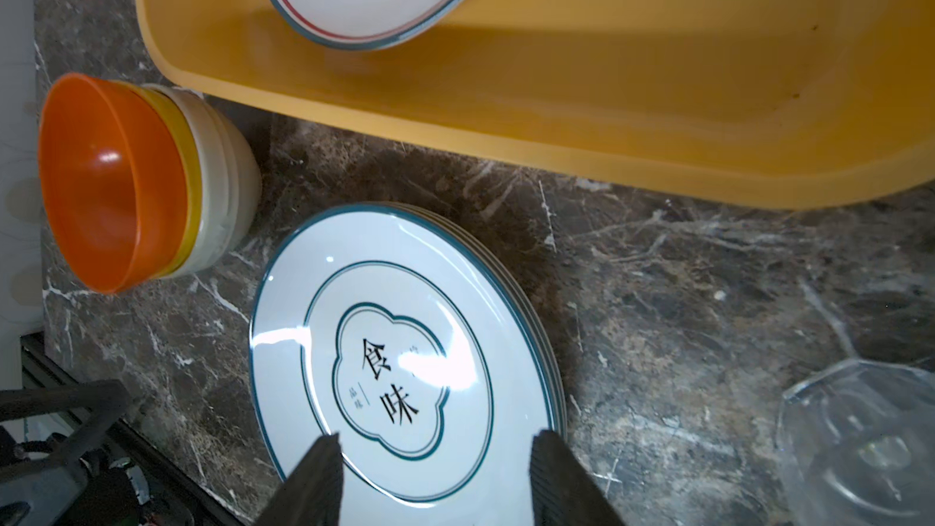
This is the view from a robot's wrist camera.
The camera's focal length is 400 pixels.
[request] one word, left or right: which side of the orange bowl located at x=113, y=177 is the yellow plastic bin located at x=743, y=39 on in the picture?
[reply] right
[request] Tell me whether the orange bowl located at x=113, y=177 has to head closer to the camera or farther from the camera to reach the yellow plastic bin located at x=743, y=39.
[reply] closer
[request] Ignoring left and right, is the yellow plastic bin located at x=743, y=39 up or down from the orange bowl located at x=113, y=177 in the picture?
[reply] up
